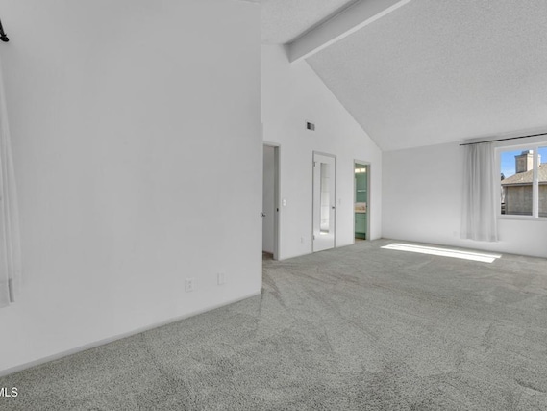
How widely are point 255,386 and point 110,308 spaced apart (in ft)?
4.40

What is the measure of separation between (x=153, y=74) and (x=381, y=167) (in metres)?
6.56

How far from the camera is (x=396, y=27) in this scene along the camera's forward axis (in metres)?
4.14

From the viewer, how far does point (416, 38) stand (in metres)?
4.17

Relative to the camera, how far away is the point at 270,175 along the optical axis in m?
5.58

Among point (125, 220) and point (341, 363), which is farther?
point (125, 220)

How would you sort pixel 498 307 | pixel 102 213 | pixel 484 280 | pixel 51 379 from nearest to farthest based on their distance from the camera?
1. pixel 51 379
2. pixel 102 213
3. pixel 498 307
4. pixel 484 280

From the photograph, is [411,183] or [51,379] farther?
[411,183]

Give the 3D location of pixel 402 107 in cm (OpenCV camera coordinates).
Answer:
(267, -202, 566)

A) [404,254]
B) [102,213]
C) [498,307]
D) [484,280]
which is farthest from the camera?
[404,254]

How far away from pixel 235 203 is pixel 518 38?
4.38 meters

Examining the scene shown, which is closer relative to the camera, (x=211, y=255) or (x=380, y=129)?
(x=211, y=255)

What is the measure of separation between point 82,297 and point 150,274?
1.61ft

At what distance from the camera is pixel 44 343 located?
2015mm

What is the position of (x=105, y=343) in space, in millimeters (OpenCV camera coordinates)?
(-1314, 1078, 2248)

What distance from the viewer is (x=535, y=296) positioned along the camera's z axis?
315 centimetres

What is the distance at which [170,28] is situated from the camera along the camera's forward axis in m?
2.58

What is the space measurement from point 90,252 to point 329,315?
2.12 m

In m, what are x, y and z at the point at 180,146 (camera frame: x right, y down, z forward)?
(-0.86, -0.54, 2.63)

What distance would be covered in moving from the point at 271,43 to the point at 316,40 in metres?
0.78

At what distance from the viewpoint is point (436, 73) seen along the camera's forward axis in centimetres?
462

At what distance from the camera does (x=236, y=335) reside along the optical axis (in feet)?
7.67

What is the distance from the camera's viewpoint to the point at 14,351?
1914mm
